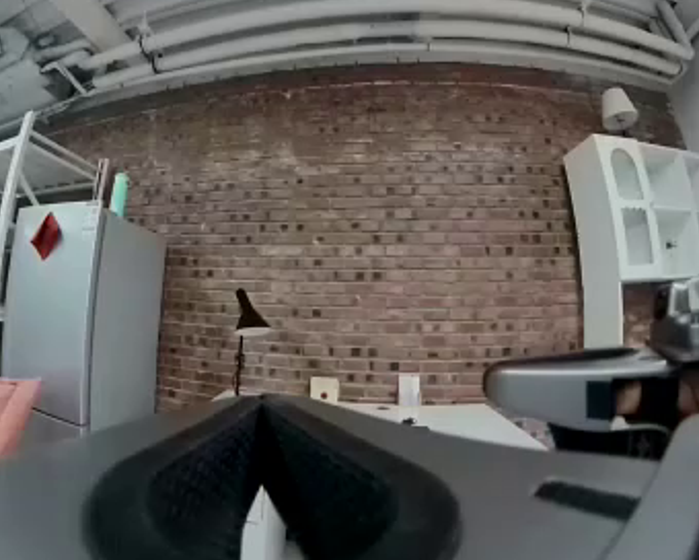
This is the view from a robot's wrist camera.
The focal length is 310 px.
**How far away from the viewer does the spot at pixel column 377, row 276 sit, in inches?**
The camera is 58.6 inches from the spot at pixel column 377, row 276.

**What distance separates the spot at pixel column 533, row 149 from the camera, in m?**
Depth: 1.613 metres.

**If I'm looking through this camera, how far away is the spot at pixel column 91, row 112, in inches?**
Roughly 58.1 inches from the viewpoint.

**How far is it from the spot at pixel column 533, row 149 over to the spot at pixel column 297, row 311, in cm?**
roughly 154.4 centimetres

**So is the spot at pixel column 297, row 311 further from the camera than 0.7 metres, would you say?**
Yes

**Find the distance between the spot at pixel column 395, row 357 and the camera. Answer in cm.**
It's 145.9 centimetres away.

